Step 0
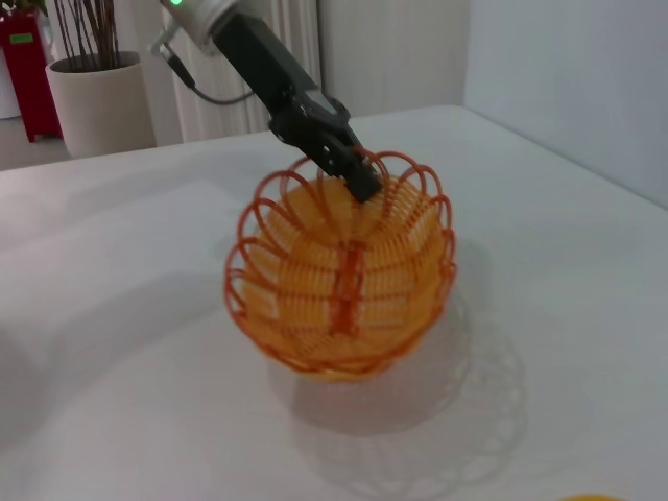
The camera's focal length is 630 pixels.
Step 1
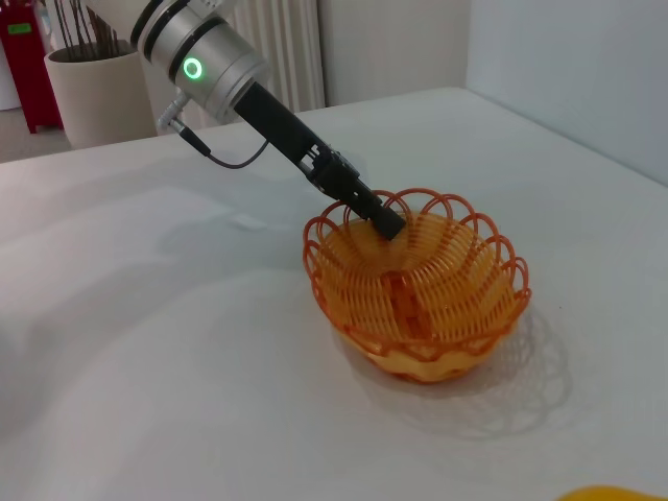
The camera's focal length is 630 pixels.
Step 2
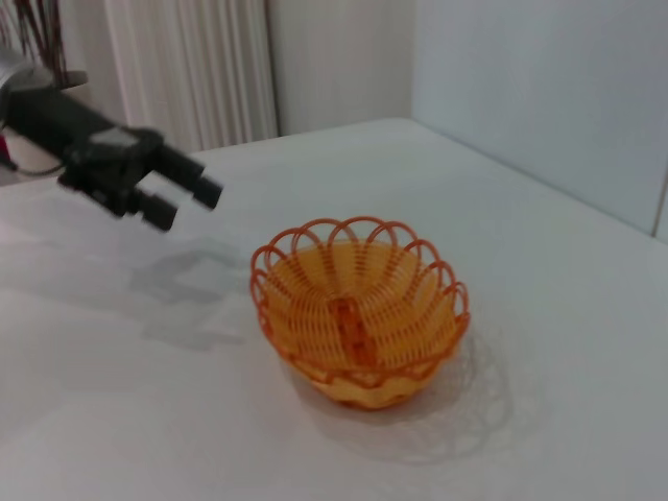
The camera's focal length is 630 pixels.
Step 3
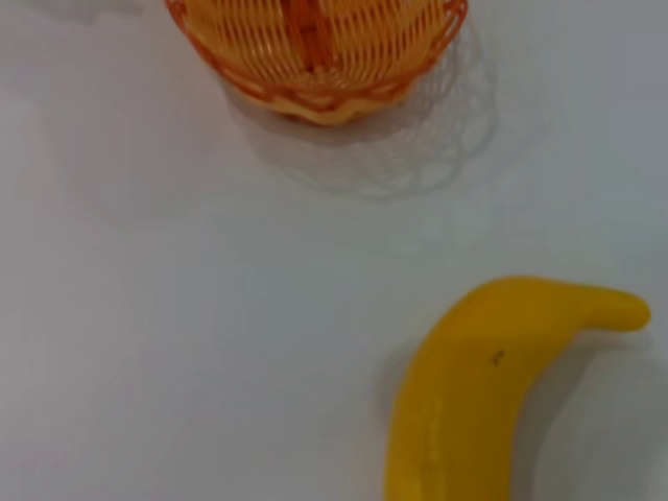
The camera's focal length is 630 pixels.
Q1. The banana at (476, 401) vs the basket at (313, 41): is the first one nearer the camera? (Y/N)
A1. Y

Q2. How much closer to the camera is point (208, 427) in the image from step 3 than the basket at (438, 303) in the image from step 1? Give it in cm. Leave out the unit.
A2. 19.1

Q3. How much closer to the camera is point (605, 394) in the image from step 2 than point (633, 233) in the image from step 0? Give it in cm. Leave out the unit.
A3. 15.1

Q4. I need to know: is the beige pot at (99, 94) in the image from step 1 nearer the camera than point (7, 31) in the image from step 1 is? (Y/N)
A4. Y

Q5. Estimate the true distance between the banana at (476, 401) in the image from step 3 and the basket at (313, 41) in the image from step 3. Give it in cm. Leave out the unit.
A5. 18.4

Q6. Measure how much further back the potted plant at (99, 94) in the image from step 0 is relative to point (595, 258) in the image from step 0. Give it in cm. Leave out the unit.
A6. 145.5

